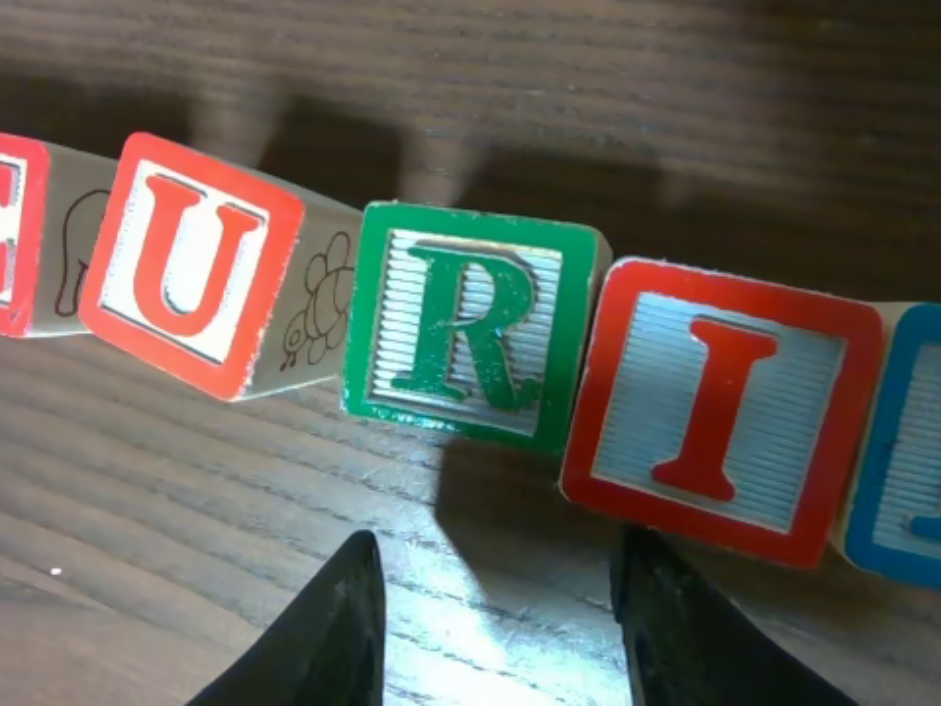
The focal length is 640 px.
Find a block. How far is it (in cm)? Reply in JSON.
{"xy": [736, 359], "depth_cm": 7.1}
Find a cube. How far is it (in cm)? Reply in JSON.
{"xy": [222, 267], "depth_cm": 8.6}
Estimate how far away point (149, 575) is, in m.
0.13
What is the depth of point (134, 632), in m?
0.13
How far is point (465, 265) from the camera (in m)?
0.08
